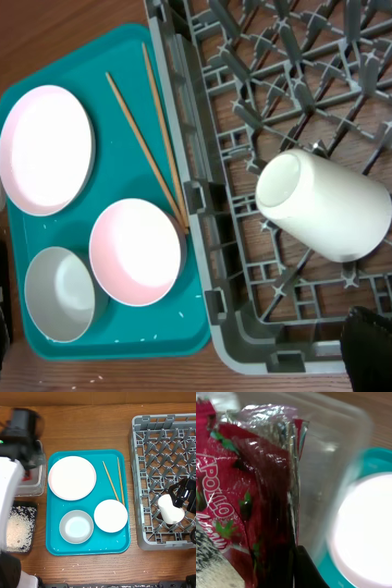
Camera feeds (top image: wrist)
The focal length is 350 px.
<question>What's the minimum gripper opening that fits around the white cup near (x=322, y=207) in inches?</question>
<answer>2.6 inches</answer>
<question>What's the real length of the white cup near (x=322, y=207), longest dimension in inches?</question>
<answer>4.0 inches</answer>
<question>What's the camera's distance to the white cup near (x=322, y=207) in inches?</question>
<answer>9.9 inches</answer>
